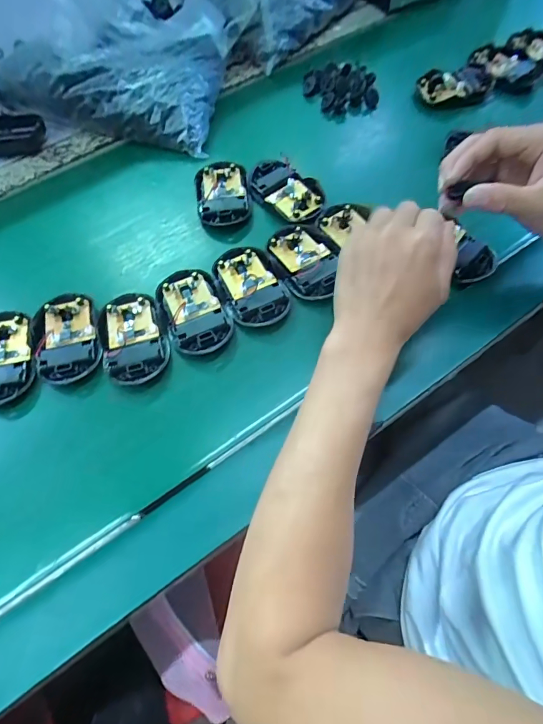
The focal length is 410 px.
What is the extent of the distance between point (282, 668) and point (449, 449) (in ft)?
1.22

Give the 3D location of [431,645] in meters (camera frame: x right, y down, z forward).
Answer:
(0.148, 0.262, 0.377)

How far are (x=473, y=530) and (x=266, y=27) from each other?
0.67 metres

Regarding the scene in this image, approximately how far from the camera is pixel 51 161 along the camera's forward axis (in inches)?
19.75

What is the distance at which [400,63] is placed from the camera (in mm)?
563

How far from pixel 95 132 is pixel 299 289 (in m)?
0.34

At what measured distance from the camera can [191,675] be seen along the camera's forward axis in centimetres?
44.6

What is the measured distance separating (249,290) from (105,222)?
0.649ft

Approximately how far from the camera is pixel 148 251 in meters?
0.44

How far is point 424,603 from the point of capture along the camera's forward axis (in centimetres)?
39.9

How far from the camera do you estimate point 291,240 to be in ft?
1.36

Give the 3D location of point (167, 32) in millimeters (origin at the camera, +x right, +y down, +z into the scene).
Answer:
(-119, -378, 470)

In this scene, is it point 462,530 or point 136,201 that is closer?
point 462,530

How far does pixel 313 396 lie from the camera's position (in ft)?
0.94

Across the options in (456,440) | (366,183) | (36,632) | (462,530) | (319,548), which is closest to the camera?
(319,548)

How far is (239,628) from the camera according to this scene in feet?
0.78

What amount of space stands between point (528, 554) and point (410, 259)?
0.27m

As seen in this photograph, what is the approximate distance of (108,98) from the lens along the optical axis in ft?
1.58

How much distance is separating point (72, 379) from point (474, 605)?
1.335ft

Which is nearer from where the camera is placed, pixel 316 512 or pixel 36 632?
pixel 316 512

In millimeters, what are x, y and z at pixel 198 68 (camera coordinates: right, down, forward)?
(-89, -359, 500)

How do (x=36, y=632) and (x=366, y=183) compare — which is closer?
(x=36, y=632)

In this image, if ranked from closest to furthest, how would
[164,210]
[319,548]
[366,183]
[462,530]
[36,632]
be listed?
[319,548], [36,632], [462,530], [164,210], [366,183]
